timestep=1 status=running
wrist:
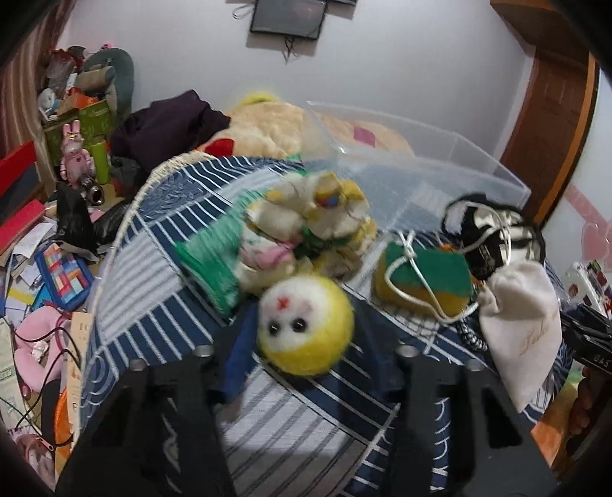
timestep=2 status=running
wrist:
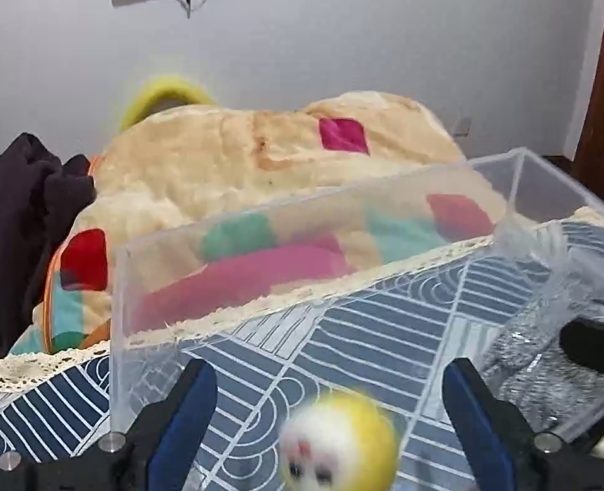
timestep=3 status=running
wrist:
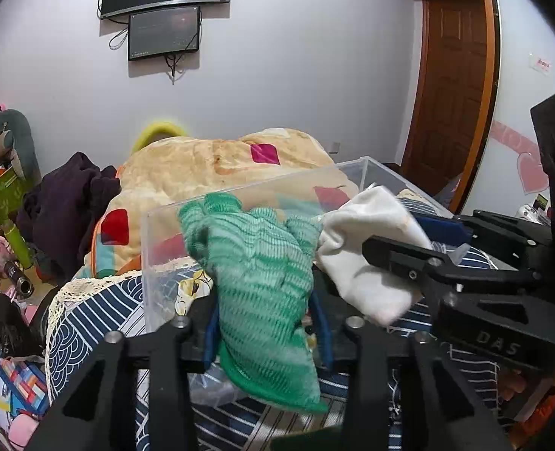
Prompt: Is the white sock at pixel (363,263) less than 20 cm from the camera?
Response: Yep.

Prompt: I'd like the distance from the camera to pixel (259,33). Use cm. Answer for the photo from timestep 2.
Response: 123.3 cm.

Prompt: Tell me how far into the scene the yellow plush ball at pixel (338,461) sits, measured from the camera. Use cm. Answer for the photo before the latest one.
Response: 12.0 cm.

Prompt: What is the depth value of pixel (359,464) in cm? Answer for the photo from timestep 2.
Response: 12.0 cm.

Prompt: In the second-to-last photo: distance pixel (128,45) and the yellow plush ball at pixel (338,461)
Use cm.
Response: 141.2 cm.

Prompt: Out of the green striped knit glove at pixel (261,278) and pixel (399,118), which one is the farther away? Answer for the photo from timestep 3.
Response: Pixel (399,118).

